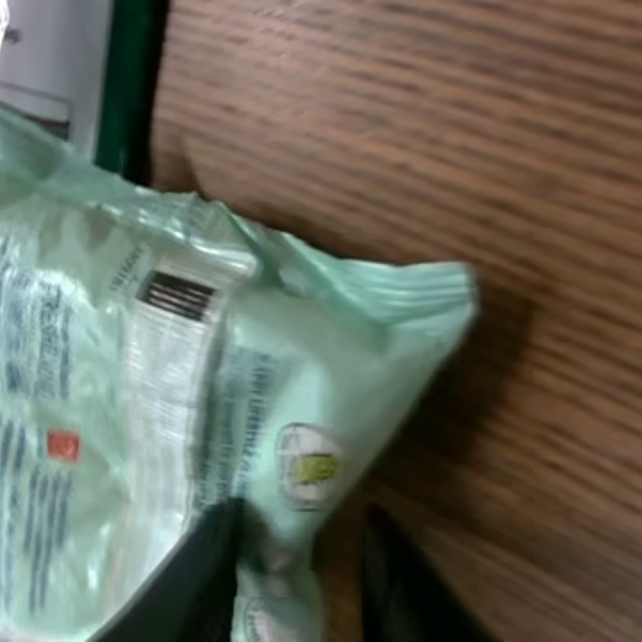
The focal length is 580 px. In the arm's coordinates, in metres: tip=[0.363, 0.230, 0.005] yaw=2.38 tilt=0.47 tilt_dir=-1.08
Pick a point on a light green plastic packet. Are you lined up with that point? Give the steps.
Light green plastic packet: at (204, 362)
Spot straight below the gripper: (298, 531)
Gap right in the image ≈ -0.013 m
Gap up in the image ≈ 0.029 m
Image right, in the arm's axes = (cos(yaw), sin(yaw)) = (cos(2.38), sin(2.38)) = (-0.724, 0.690)
Image up, in the arm's axes = (-sin(yaw), cos(yaw)) = (-0.690, -0.724)
Move = gap right × image right + gap up × image up = -0.013 × (-0.724, 0.690) + 0.029 × (-0.690, -0.724) = (-0.011, -0.030) m
New position = tip + move = (0.363, 0.230) + (-0.011, -0.030) = (0.352, 0.200) m
Distance to move = √((-0.011)² + (-0.030)²) = 0.032 m
Lined up (within 0.02 m)? 0.032 ≥ 0.02, so no
